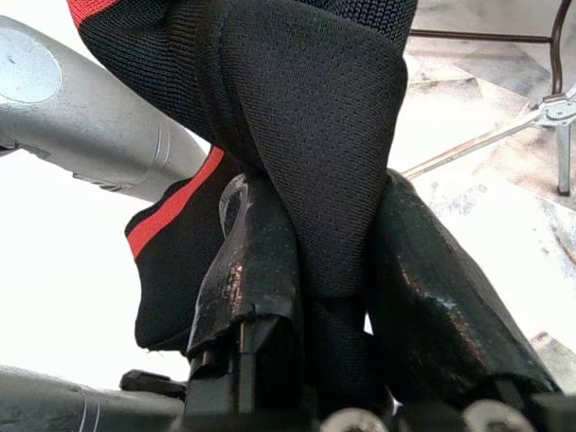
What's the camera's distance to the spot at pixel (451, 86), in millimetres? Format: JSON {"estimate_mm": 1085}
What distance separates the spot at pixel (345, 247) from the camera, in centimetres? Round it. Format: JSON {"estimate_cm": 6}
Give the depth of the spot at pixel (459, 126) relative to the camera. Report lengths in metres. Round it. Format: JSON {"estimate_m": 1.03}
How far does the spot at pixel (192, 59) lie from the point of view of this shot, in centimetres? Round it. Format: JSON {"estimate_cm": 8}
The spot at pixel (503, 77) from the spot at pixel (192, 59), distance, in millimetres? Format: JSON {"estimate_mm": 1265}
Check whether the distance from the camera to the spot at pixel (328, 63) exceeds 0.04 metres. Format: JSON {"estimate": true}
